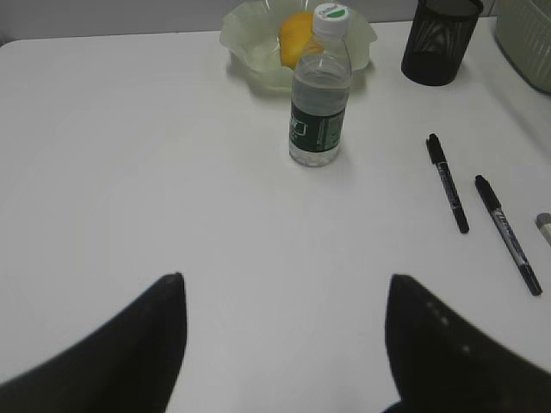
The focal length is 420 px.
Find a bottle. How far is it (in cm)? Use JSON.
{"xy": [322, 77], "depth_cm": 40.3}
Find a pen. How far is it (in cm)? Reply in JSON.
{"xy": [492, 204], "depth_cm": 45.0}
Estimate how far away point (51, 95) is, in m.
0.56
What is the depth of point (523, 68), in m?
0.61
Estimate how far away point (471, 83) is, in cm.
60.6
